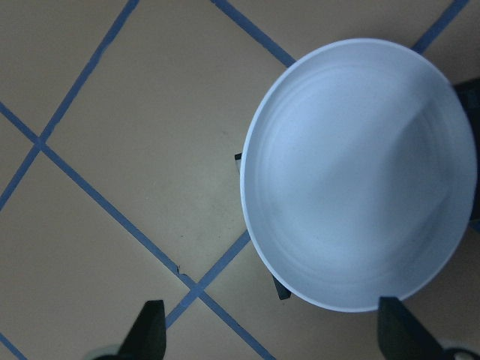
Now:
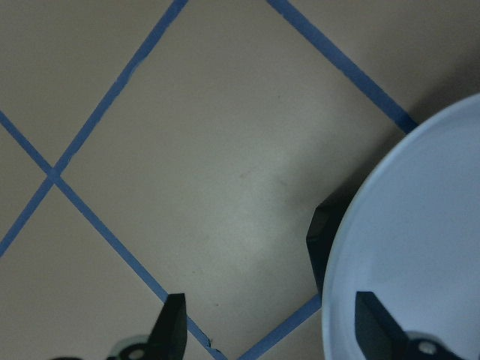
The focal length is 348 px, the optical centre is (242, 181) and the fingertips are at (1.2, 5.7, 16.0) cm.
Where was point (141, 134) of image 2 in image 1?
[112, 104]
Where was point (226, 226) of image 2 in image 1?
[185, 172]
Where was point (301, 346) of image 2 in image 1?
[248, 262]
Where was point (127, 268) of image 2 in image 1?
[107, 215]
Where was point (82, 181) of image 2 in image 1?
[65, 146]
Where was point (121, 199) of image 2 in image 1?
[99, 158]
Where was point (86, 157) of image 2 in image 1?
[67, 125]
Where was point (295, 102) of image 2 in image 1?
[230, 69]
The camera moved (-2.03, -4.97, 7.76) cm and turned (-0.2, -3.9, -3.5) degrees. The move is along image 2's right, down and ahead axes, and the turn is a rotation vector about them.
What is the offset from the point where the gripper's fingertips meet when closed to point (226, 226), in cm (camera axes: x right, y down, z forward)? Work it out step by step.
Match in image 1: (185, 172)
Lens distortion: small
Corrected for the turn = (185, 172) rotated by (0.2, 3.9, 3.5) degrees = (210, 168)
Parallax in y = 168 − 226 = -58 px
Pixels from centre = 168 − 181 = -13 px
Depth = (focal length × move down − pixels from centre × move ahead) ÷ parallax = (348 × (-4.97) − (-13) × 7.76) ÷ (-58) = (-1729.56 − (-100.88)) ÷ (-58) = -1628.68 ÷ (-58) = 28.1 cm
Right of the camera = (x − centre x) × depth ÷ focal length = (226 − 242) × 28.1 ÷ 348 = -1.3 cm
Down from the camera = (y − centre y) × depth ÷ focal length = (226 − 181) × 28.1 ÷ 348 = 3.6 cm
From the fingertips = (right, down, depth) − fingertips = (-1.3, 3.6, 28.1) − (1.2, 5.7, 16.0) = (-2.5, -2.1, 12.1) cm
Would closing now pinch that exact spot? no
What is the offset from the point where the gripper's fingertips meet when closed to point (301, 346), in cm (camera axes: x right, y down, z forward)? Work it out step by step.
Match in image 1: (248, 262)
Lens distortion: small
Corrected for the turn = (248, 262) rotated by (0.2, 3.9, 3.5) degrees = (267, 262)
Parallax in y = 262 − 346 = -84 px
Pixels from centre = 262 − 181 = 81 px
Depth = (focal length × move down − pixels from centre × move ahead) ÷ parallax = (348 × (-4.97) − 81 × 7.76) ÷ (-84) = (-1729.56 − 628.56) ÷ (-84) = -2358.12 ÷ (-84) = 28.1 cm
Right of the camera = (x − centre x) × depth ÷ focal length = (301 − 242) × 28.1 ÷ 348 = 4.8 cm
Down from the camera = (y − centre y) × depth ÷ focal length = (346 − 181) × 28.1 ÷ 348 = 13.3 cm
From the fingertips = (right, down, depth) − fingertips = (4.8, 13.3, 28.1) − (1.2, 5.7, 16.0) = (3.6, 7.6, 12.1) cm
Would closing now pinch that exact spot? no
